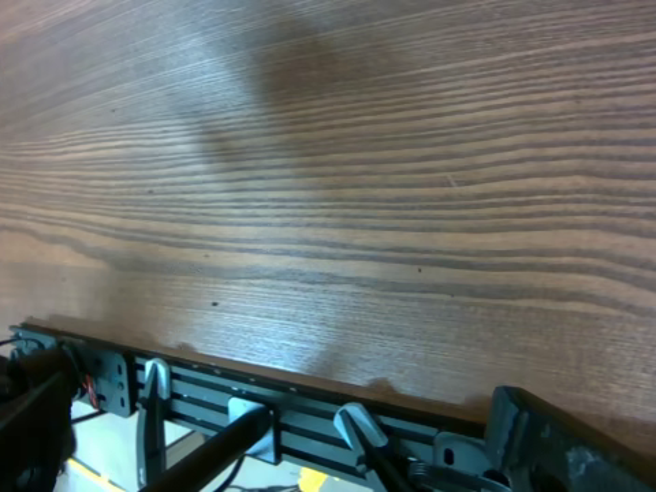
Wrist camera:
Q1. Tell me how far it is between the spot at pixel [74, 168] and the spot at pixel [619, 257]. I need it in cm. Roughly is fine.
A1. I get 50 centimetres.

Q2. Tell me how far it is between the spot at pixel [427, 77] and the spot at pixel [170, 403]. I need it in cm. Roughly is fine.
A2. I get 36 centimetres.

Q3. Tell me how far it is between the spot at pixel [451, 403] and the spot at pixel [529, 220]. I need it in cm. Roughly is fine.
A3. I get 13 centimetres.

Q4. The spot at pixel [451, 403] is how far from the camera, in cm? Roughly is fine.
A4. Roughly 31 centimetres from the viewpoint.

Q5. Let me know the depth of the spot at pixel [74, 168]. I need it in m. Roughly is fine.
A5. 0.47 metres, roughly.

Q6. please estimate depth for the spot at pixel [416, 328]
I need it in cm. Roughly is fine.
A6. Somewhere near 32 centimetres.

